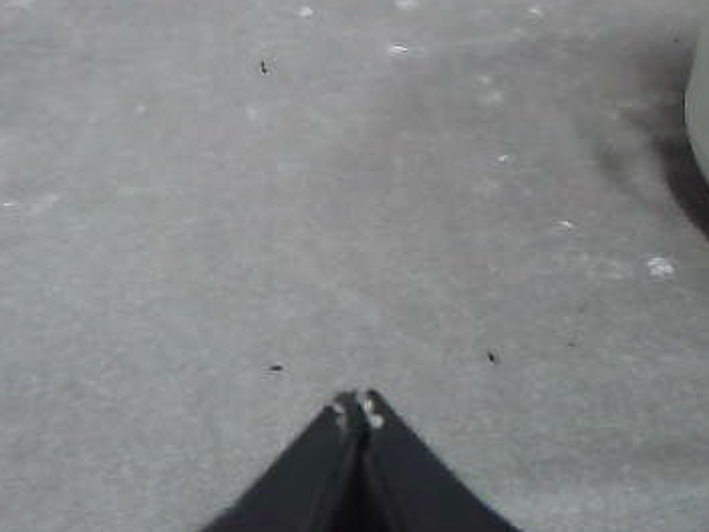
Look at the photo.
Quick check: how far is the surface at x=442, y=458 from the surface at x=677, y=33? Measure in m. Just the number. 0.351
Quick check: how far is the surface at x=550, y=279 from the surface at x=516, y=323? Measure in m. Just the number. 0.030
Quick check: how far is the surface at x=254, y=99 from the surface at x=703, y=107? Measure in m. Just the number. 0.222
What is the distance between the camera and the surface at x=677, y=33? Measure in m. Just the number. 0.522
How far away from the viewer does the surface at x=703, y=107 sit? Measure in m. Just the number. 0.353
depth from camera for the surface at x=442, y=458
Measure in m. Just the number. 0.275
Is the surface at x=254, y=99 farther from the camera than the surface at x=516, y=323, or is it the other way around? surface at x=254, y=99
what depth is the surface at x=550, y=279 at
Measure in m. Just the number. 0.342
